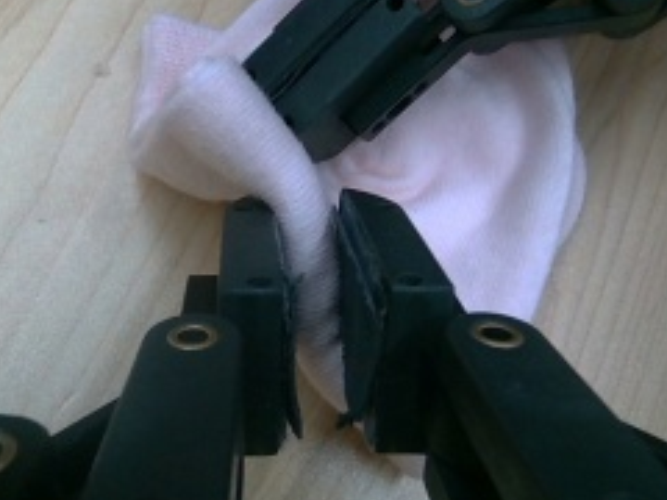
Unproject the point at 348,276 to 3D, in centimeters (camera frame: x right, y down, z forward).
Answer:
(0.2, 0.4, 8.9)

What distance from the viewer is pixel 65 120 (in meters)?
0.131

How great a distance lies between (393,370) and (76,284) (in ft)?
0.236

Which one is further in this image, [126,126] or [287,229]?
[126,126]

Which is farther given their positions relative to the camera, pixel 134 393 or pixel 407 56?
pixel 407 56

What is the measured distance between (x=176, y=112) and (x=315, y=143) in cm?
3.3

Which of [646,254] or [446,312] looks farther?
[646,254]

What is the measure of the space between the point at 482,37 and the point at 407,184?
32 millimetres

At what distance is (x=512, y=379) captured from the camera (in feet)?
0.211

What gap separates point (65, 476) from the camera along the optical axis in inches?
2.30

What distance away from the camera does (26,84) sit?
0.133 m

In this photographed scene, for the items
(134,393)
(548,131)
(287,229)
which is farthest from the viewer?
(548,131)

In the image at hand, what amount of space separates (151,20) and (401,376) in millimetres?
102

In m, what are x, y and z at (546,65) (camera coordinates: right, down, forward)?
(0.047, -0.041, 0.141)

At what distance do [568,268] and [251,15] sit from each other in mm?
91

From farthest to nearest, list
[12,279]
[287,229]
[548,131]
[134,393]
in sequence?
[548,131], [12,279], [287,229], [134,393]

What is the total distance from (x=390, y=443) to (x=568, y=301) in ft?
0.238

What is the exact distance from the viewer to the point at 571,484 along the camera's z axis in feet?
0.168

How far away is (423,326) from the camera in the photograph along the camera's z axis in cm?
7.6

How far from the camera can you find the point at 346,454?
0.115m

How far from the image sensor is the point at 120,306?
117 mm

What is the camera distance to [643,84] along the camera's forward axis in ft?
0.555

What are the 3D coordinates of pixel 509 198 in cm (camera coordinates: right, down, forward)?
(3.5, -1.0, 12.8)
